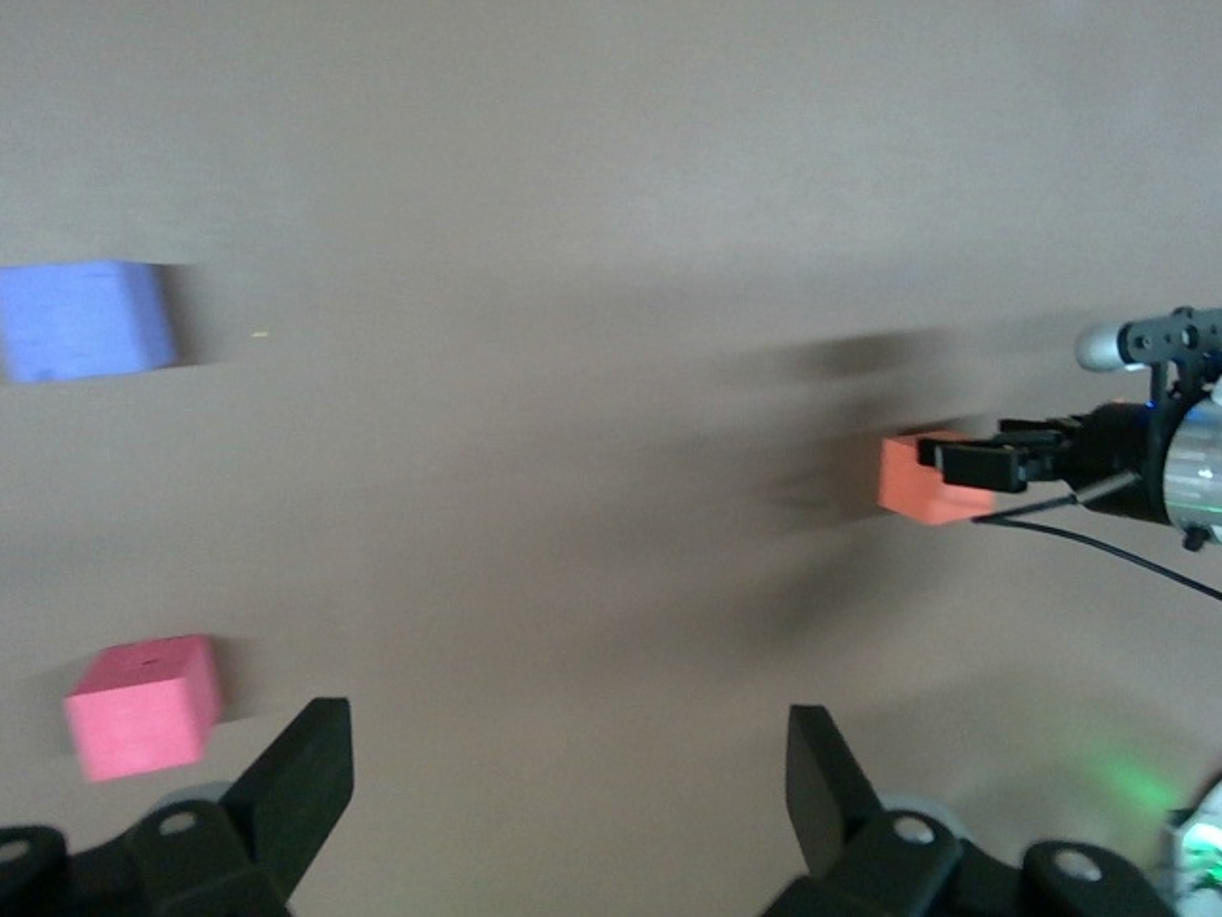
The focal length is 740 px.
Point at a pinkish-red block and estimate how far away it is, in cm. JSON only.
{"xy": [142, 707], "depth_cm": 44.1}
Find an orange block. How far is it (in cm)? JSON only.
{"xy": [913, 491], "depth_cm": 58.9}
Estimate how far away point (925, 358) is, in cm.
61.3
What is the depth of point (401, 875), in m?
0.583
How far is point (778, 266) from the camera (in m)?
0.555
